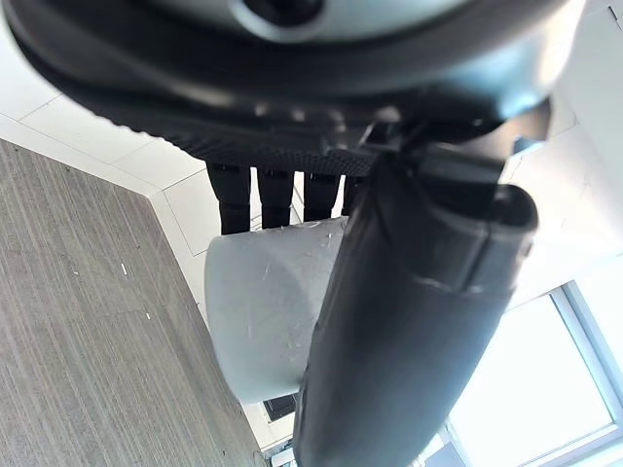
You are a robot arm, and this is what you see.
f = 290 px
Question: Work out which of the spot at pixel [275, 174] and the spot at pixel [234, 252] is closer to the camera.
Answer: the spot at pixel [234, 252]

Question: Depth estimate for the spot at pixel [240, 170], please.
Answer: around 13.2 cm

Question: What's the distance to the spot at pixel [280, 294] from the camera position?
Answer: around 10.8 cm

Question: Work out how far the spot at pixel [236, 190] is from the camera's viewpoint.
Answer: around 13.8 cm

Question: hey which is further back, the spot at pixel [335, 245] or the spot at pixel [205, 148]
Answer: the spot at pixel [335, 245]

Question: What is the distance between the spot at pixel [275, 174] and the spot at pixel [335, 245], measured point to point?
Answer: around 4.8 cm

